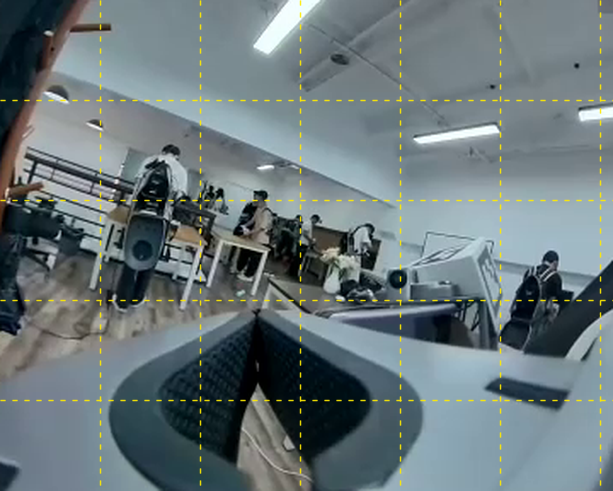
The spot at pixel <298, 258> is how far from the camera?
From the viewpoint of this photo, the spot at pixel <298, 258> is 5.10 m away.
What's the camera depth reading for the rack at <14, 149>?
The rack at <14, 149> is at a depth of 0.28 m.
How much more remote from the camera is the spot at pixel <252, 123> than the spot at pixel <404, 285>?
The spot at pixel <252, 123> sits deeper in the scene than the spot at pixel <404, 285>, by 3.17 m.
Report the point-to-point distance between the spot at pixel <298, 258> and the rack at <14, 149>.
From the spot at pixel <298, 258> to the rack at <14, 149> it is 4.86 m.
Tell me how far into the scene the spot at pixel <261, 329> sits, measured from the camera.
The z-distance from the camera to the spot at pixel <261, 329> is 0.11 m.
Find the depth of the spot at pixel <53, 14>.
Along the camera's viewing axis, the spot at pixel <53, 14> is 0.22 m out.
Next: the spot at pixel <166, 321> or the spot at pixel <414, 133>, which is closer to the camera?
Of the spot at pixel <166, 321> and the spot at pixel <414, 133>, the one in front from the camera's view is the spot at pixel <166, 321>.
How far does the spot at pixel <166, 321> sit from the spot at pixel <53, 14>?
A string stretched from the spot at pixel <53, 14> to the spot at pixel <166, 321> would measure 2.38 m.
